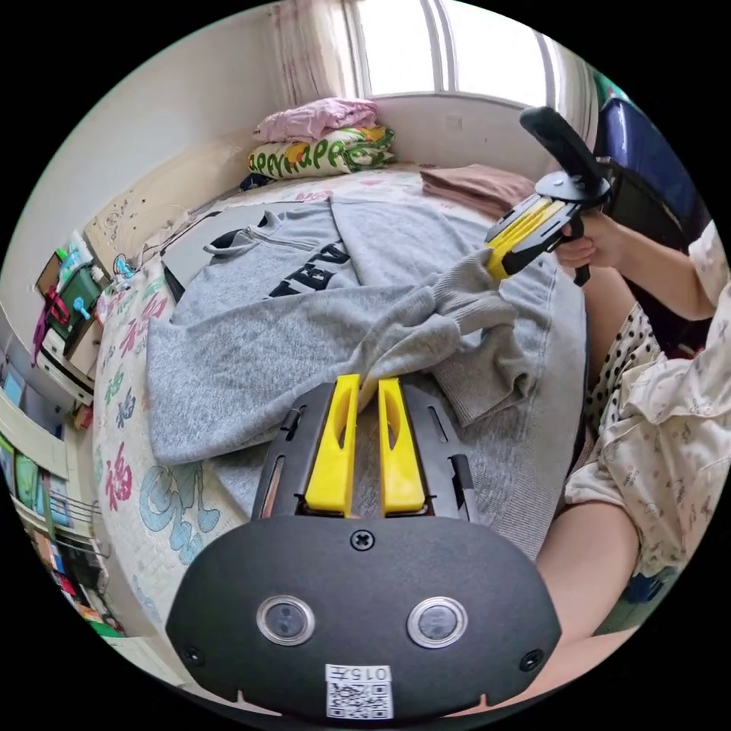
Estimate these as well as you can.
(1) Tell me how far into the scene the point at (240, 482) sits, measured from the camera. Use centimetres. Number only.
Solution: 16.2
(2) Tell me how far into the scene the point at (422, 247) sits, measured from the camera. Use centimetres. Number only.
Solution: 29.7
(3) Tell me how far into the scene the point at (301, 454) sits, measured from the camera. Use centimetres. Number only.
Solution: 7.4
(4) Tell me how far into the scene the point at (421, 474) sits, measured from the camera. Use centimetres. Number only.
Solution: 7.0
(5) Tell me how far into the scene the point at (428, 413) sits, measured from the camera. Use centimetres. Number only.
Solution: 9.3
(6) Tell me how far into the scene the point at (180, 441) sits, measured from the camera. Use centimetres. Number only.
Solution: 18.4
